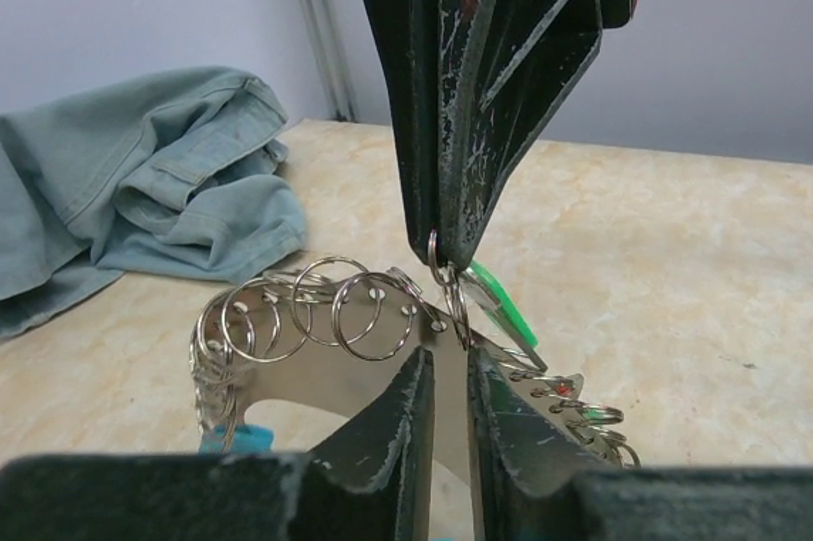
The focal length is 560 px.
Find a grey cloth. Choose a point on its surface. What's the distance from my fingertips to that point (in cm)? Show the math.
Where the fingertips would meet: at (451, 360), depth ≈ 14.9 cm
Grey cloth: at (145, 173), depth ≈ 51.9 cm
Forward = object depth - fingertip depth = 51.9 - 14.9 = 37.0 cm
Right of the fingertips ≈ -28.6 cm
Down from the fingertips ≈ -12.8 cm
Distance = √(forward² + right² + down²) = √(37.0² + (-28.6)² + (-12.8)²) = 48.5 cm
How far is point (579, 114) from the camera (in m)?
0.67
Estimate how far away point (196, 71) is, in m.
0.55
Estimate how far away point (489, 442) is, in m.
0.09
